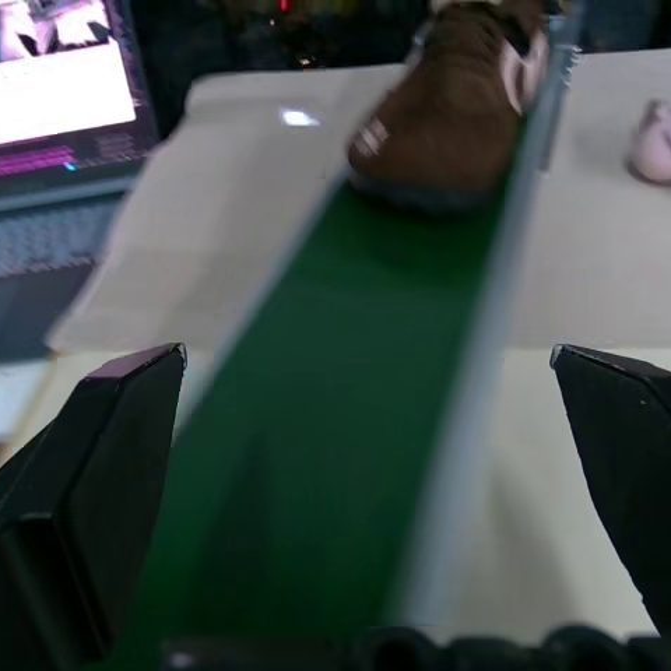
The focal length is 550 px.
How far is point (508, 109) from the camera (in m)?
0.240
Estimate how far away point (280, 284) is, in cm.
21.3
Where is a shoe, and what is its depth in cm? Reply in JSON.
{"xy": [450, 104], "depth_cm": 22.8}
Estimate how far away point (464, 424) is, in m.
0.146
